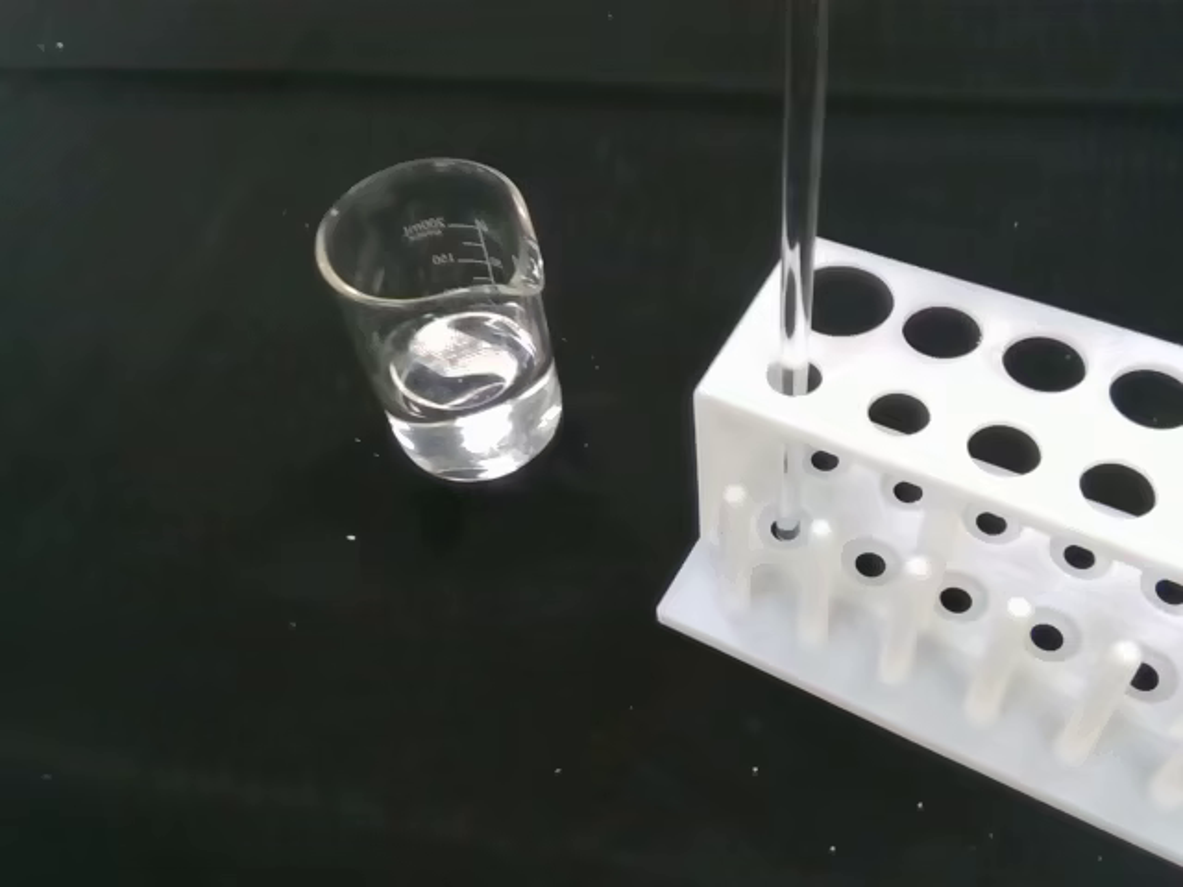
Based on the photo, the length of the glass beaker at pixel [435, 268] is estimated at 113 millimeters.
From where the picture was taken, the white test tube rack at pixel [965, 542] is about 372 millimeters away.
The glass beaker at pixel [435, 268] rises 98 millimeters from the table.
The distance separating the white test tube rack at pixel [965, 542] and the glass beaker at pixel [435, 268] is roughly 206 millimeters.
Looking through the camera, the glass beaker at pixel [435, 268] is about 408 millimeters away.
